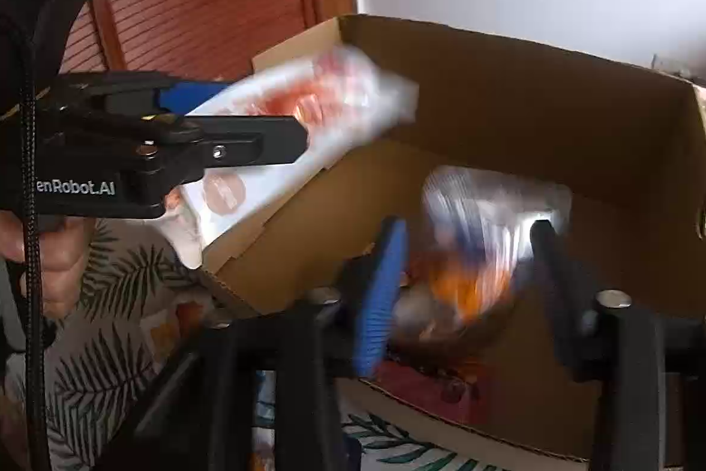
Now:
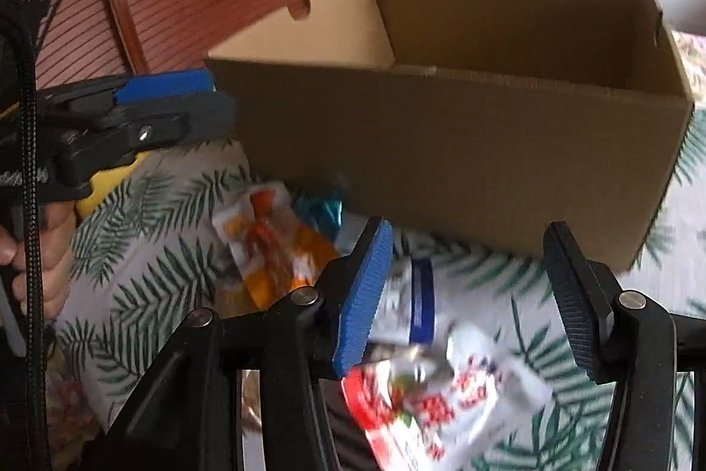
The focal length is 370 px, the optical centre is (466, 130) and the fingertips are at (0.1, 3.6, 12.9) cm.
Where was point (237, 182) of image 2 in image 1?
[170, 271]
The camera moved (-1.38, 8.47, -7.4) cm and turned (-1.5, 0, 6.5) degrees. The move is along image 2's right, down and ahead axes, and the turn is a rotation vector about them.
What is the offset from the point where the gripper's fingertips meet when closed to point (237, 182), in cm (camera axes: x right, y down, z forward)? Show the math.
Same point in image 1: (170, 271)
Lens distortion: too large to triangulate
Estimated depth ≈ 28.4 cm
Right of the camera ≈ -20.6 cm
Down from the camera ≈ 4.6 cm
Offset = (right, down, depth) - fingertips = (-20.6, 4.6, 28.4) - (0.1, 3.6, 12.9) = (-20.7, 1.0, 15.5) cm
If I closed now, would that point be between the fingertips? no
